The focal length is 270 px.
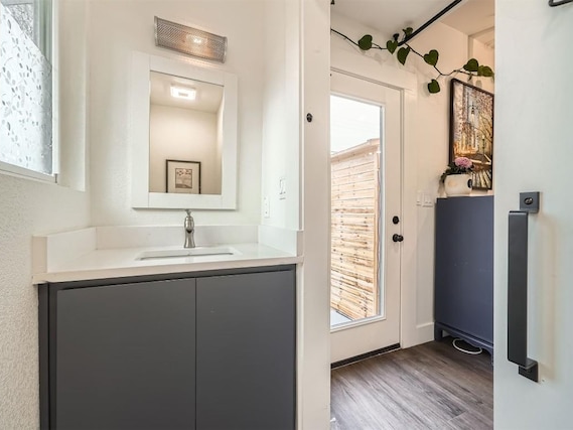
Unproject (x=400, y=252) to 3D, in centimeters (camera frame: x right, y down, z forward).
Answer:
(89, 29, 203)

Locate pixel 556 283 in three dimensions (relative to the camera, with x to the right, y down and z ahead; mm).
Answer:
(465, 118, 436)

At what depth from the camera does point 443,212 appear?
82.8 inches

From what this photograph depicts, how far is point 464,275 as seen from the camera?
1923 mm

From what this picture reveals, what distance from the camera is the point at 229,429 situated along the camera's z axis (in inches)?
42.5

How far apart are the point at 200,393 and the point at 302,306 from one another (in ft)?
1.69

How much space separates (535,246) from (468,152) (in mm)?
2237

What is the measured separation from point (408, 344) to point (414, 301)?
338mm

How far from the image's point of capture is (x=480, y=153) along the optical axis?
7.64 feet

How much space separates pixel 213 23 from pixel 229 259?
1478mm

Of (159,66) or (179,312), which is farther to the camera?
(159,66)

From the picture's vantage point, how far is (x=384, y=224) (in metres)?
1.97

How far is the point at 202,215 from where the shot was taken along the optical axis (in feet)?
5.39

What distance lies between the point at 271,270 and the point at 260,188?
0.72m

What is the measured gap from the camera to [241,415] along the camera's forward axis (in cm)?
110

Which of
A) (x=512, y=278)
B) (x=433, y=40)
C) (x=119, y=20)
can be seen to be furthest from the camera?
(x=433, y=40)

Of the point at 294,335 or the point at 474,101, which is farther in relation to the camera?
the point at 474,101

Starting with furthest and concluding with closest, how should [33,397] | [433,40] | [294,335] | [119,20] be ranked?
[433,40] → [119,20] → [294,335] → [33,397]

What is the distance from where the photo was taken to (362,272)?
1976mm

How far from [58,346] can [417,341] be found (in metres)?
2.23

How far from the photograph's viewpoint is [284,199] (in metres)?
1.39

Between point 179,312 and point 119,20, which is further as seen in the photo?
point 119,20

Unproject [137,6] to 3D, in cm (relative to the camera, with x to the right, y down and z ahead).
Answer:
(-81, -114, 150)
